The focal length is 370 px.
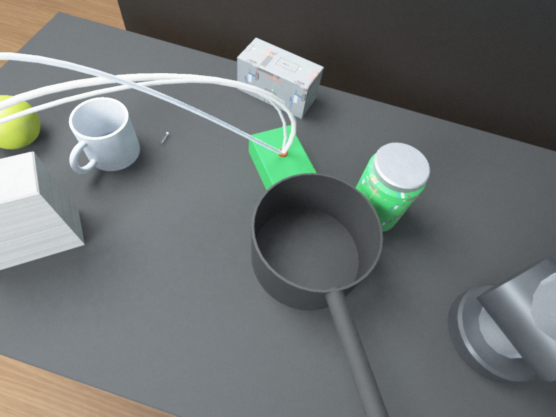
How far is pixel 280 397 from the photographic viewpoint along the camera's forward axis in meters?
0.459

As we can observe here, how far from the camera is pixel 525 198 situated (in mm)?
649

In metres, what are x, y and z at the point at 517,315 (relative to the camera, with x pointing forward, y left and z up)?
(0.409, -0.265, -0.118)

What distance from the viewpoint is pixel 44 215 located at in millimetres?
444

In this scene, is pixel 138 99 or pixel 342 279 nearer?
pixel 342 279

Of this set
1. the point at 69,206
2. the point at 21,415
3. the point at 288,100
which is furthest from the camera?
the point at 21,415

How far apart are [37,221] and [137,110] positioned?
291 mm

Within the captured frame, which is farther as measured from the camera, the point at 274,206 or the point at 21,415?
the point at 21,415

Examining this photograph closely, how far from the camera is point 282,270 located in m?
0.537

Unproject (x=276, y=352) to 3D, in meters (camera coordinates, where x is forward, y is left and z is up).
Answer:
(0.485, 0.001, -0.188)

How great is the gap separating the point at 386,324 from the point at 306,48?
27.57 inches

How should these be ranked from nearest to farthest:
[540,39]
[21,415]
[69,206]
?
[69,206] → [540,39] → [21,415]

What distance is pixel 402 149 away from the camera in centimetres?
50.6

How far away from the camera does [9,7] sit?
5.846 feet

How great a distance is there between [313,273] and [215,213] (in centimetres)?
17.7

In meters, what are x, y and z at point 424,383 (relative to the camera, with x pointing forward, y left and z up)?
(0.483, -0.191, -0.229)

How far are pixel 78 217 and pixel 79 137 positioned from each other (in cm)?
11.7

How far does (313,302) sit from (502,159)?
478 millimetres

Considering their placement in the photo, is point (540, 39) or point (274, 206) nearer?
point (274, 206)

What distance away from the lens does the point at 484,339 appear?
0.484 m

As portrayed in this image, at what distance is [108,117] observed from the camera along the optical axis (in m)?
0.602

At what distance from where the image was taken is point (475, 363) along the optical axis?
0.480 m

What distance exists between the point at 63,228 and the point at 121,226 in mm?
85
